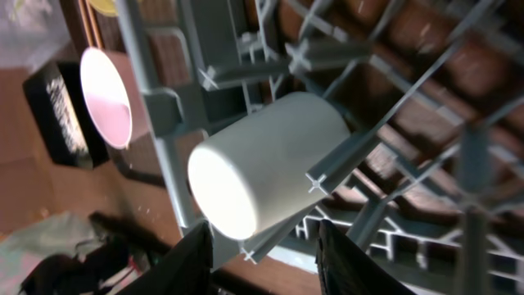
Prompt: Suppose you drive the end effector forward by 2.5 inches. Would you still come up short of the white cup @ <251, 162>?
Response: no

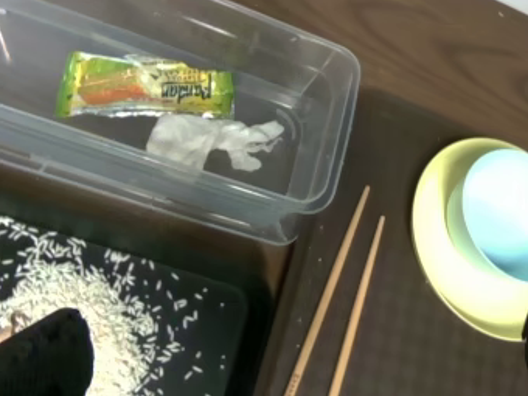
Prompt: Suppose you drive the end effector forward by 6 inches. Would you still come up short of the snack wrapper?
Response: yes

